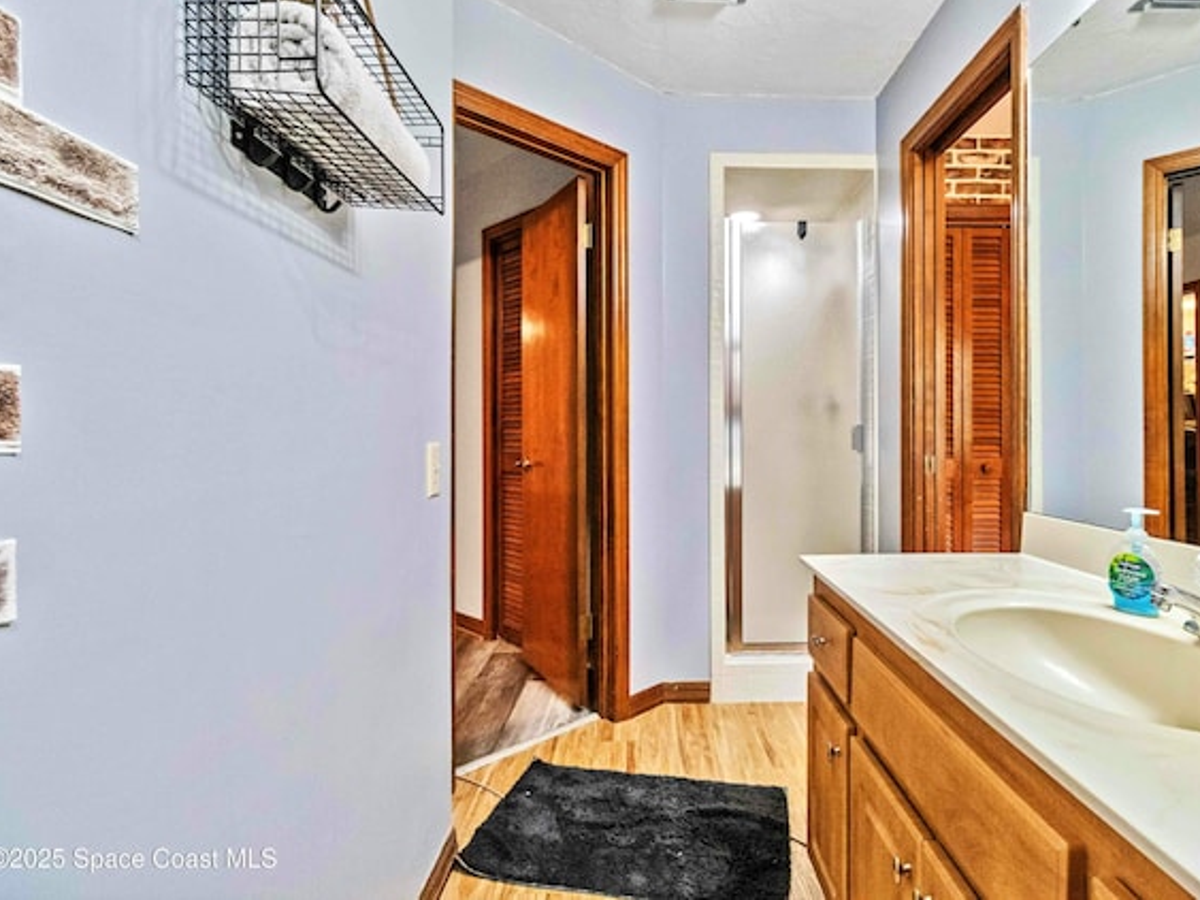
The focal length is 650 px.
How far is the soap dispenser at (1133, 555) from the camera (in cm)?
108.9
